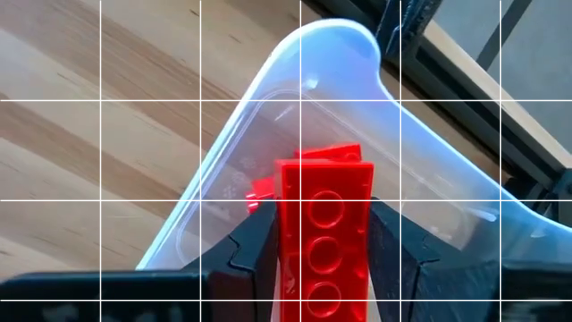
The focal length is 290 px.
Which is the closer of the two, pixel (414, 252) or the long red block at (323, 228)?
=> pixel (414, 252)
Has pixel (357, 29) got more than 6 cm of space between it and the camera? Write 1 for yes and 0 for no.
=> 1
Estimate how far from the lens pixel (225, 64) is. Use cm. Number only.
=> 15.4
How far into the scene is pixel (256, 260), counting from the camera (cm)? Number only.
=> 6.5
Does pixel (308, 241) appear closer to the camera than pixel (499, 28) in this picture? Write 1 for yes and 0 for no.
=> 1
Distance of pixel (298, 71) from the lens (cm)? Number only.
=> 16.1
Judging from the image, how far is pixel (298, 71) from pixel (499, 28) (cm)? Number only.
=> 139.9
